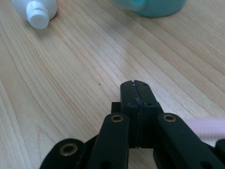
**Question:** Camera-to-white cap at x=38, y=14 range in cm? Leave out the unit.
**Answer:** 13.2

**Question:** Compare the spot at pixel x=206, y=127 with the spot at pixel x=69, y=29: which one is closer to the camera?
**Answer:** spot at pixel x=206, y=127

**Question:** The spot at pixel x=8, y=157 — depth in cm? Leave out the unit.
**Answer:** 11.4

